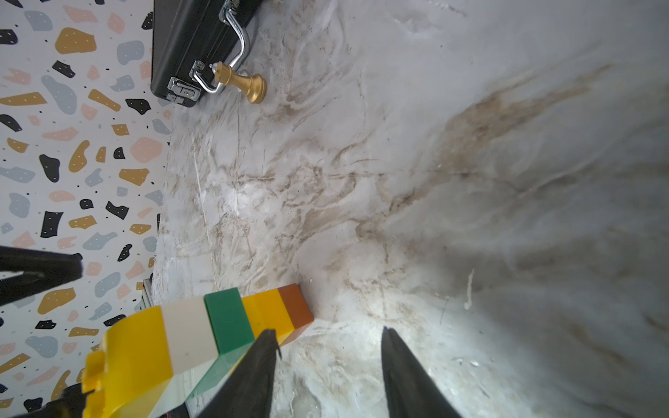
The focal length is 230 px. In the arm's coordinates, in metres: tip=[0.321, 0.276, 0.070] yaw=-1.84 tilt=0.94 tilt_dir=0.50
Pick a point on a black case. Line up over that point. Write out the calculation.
Black case: at (191, 37)
Where the gripper would land: (397, 314)
Gap right in the picture: about -0.230 m
Gap up in the picture: about 0.274 m
Picture right, in the arm's axes = (cos(yaw), sin(yaw)) = (cos(-1.84), sin(-1.84)) = (-0.266, -0.964)
Picture up, in the arm's axes = (-sin(yaw), cos(yaw)) = (0.964, -0.266)
Move = gap right * picture right + gap up * picture up = -0.230 * (-0.266, -0.964) + 0.274 * (0.964, -0.266) = (0.325, 0.149) m
Goal = tip + move = (0.321, 0.276) + (0.325, 0.149) = (0.646, 0.425) m
Distance to move = sqrt(0.325^2 + 0.149^2) = 0.358 m
Lined up before moving (within 0.02 m)? 0.358 >= 0.02, so no
